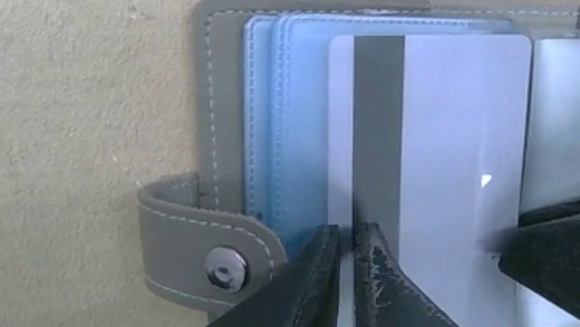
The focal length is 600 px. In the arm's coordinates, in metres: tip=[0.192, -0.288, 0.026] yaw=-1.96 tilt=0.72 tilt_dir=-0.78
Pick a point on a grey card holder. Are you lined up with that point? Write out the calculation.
Grey card holder: pixel (209, 254)
Going straight down, the gripper lands at: (332, 220)
Offset right in the picture ≈ -0.033 m
Offset up in the picture ≈ -0.001 m
Picture right, in the arm's axes = (cos(yaw), sin(yaw)) = (cos(-1.96), sin(-1.96)) = (-0.379, -0.925)
Picture up, in the arm's axes = (-sin(yaw), cos(yaw)) = (0.925, -0.379)
Move = offset right × picture right + offset up × picture up = -0.033 × (-0.379, -0.925) + (-0.001) × (0.925, -0.379) = (0.012, 0.031) m
Goal = tip + move = (0.192, -0.288) + (0.012, 0.031) = (0.204, -0.257) m
Distance to move = √(0.012² + 0.031²) = 0.033 m
Lined up (within 0.02 m)? 0.033 ≥ 0.02, so no
